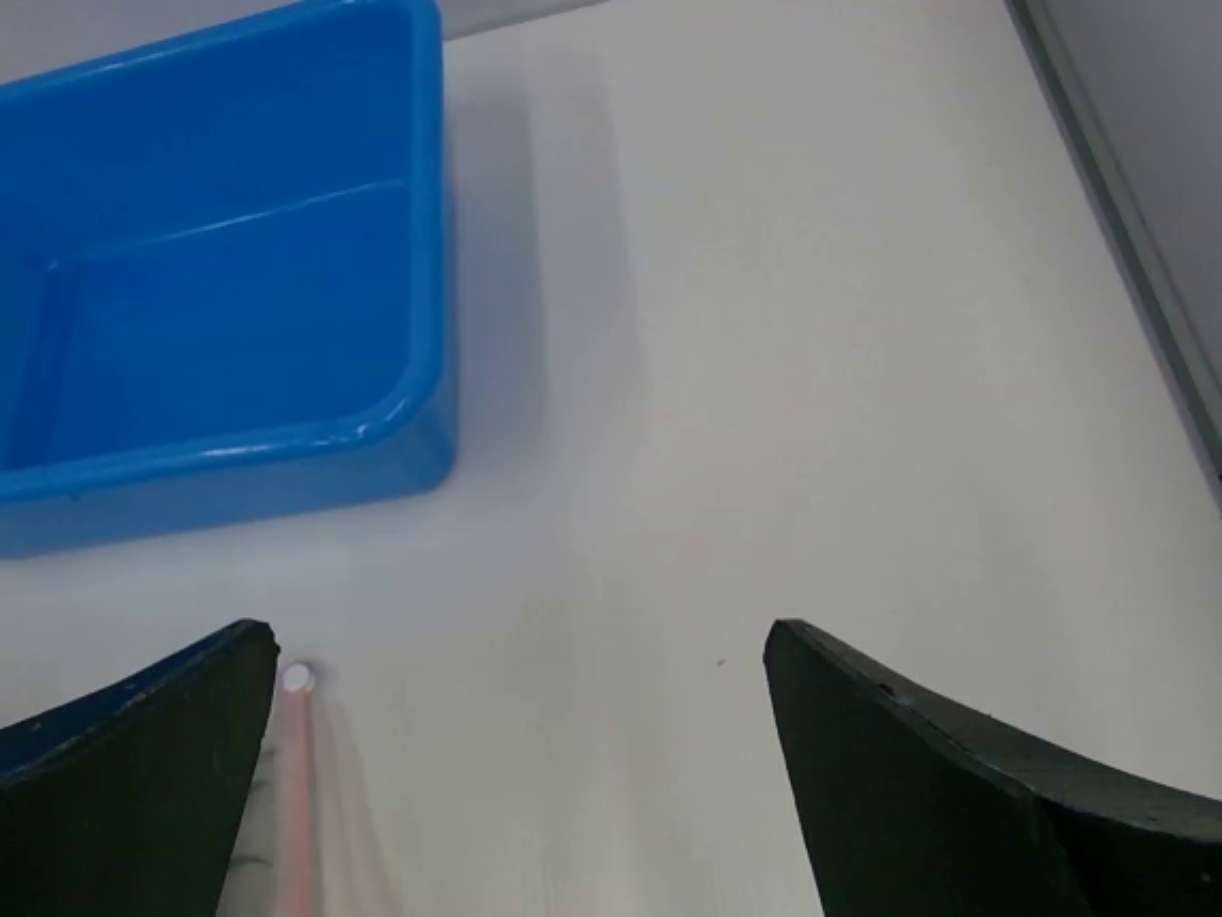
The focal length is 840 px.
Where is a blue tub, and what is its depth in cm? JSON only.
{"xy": [150, 287], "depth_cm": 60.4}
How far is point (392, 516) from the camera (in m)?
0.491
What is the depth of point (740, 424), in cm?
46.6
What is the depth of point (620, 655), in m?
0.430
